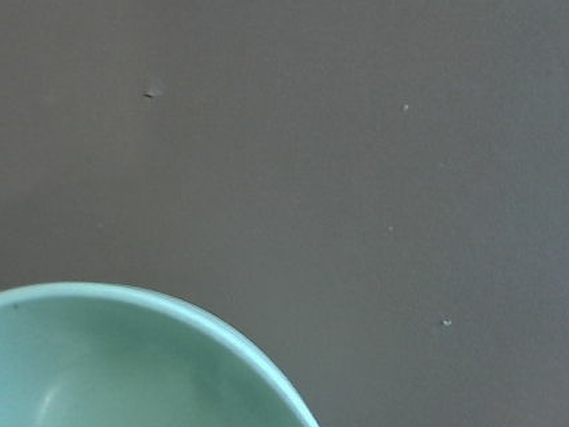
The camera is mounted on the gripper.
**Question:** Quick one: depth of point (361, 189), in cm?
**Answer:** Roughly 19.7 cm from the viewpoint.

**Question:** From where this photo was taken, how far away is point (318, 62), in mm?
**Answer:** Somewhere near 194 mm.

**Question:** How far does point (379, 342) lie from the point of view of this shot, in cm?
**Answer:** The depth is 20.0 cm.

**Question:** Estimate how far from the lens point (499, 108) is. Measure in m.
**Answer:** Maybe 0.193 m.

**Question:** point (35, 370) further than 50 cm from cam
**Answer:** no

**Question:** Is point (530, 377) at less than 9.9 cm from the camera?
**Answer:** no

